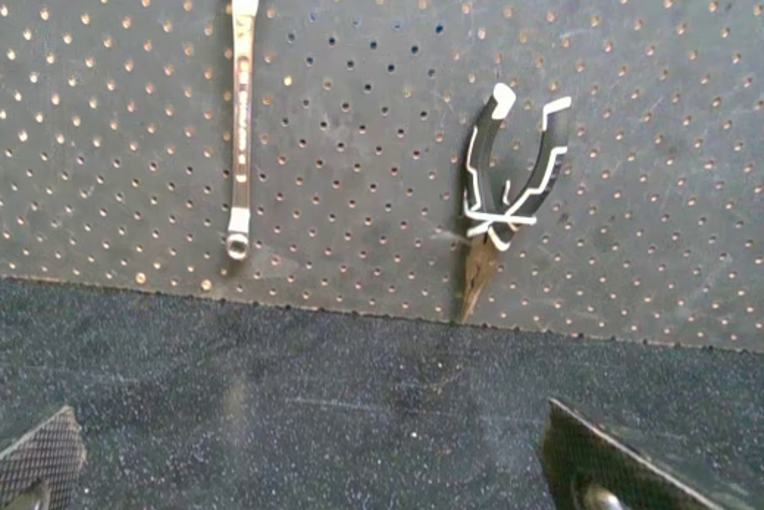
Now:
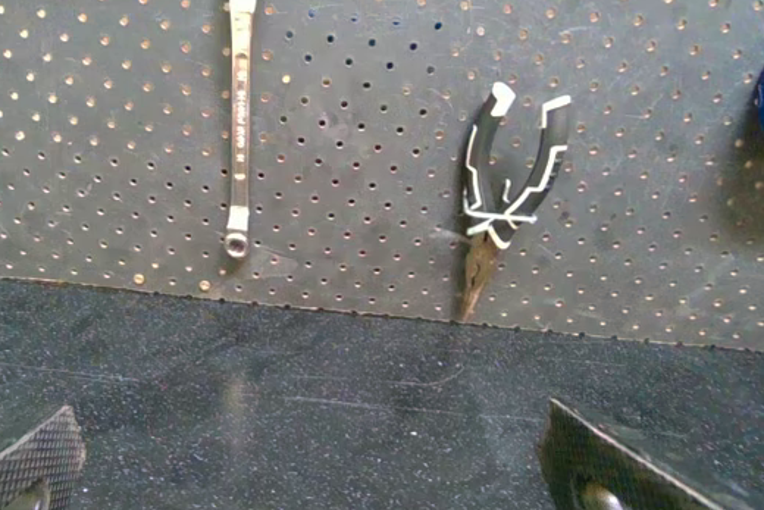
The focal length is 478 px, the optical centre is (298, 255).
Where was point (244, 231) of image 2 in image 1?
[245, 232]
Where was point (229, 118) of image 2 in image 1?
[231, 120]
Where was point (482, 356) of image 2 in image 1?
[482, 357]
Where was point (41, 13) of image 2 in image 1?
[45, 15]
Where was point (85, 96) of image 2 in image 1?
[89, 97]
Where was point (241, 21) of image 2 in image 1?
[244, 25]
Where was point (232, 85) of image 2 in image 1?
[234, 88]
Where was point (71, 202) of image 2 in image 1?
[74, 202]
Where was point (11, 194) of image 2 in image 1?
[14, 195]
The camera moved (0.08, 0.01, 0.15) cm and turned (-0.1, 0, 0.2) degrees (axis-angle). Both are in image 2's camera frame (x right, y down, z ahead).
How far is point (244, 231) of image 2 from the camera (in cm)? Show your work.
In image 1: (245, 232)
Lens distortion: small
Corrected for the turn = (245, 232) rotated by (0.1, 0, -0.2) degrees = (245, 231)
Parallax in x = 245 - 244 = 1 px, too small to triangulate
Estimated depth ≈ 34.6 cm
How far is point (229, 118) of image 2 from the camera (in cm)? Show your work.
In image 1: (231, 120)
Lens distortion: small
Corrected for the turn = (231, 120) rotated by (0.1, 0, -0.2) degrees = (230, 119)
Parallax in x = 230 - 229 = 1 px, too small to triangulate
Estimated depth ≈ 31.9 cm
